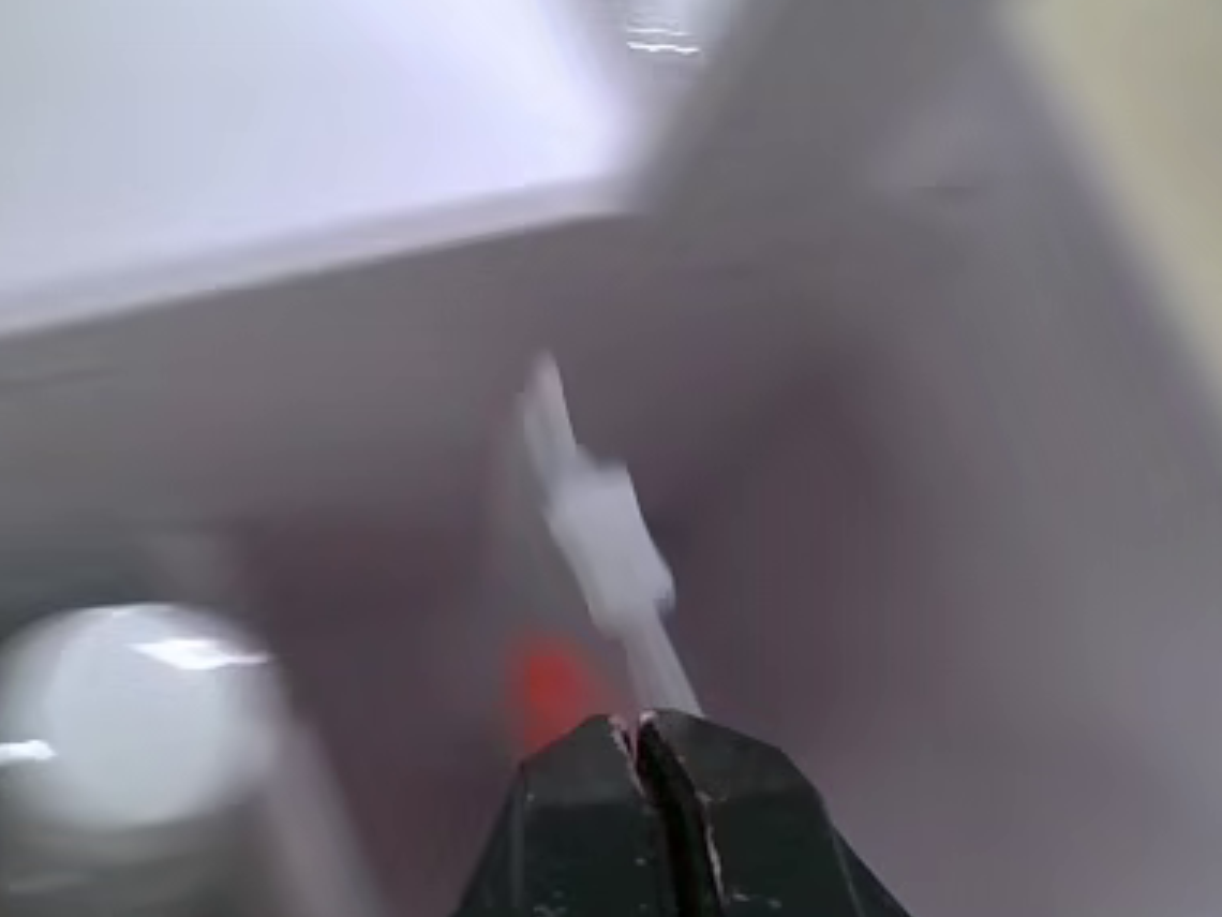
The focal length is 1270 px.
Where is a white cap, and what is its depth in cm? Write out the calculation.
Position in the image: (127, 722)
Edges: (43, 622), (200, 822)
Span in the image = √((200 − 43)² + (822 − 622)²) = 254 px
True span ≈ 2.4 cm
Distance from the camera = focal length × true span / span in the image = 1270 × 2.4 / 254 = 12.0 cm
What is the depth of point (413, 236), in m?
0.132
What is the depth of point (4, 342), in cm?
11.3
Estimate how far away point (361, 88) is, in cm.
14.1
